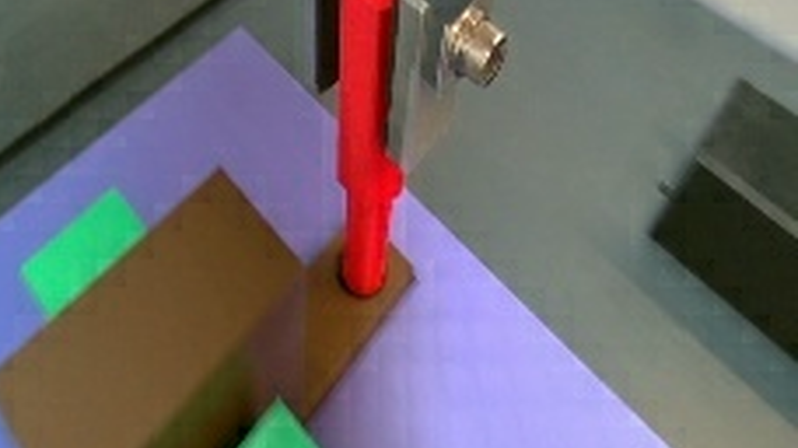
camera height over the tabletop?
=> around 24 cm
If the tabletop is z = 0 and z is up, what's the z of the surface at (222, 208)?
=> around 13 cm
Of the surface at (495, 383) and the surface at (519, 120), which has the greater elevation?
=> the surface at (495, 383)
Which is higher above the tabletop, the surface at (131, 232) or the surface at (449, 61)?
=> the surface at (449, 61)
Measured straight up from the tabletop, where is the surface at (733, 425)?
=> around 0 cm
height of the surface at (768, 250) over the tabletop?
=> around 3 cm
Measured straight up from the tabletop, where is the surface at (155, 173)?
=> around 5 cm
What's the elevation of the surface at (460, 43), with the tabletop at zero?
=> around 16 cm
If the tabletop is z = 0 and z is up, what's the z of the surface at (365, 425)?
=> around 5 cm
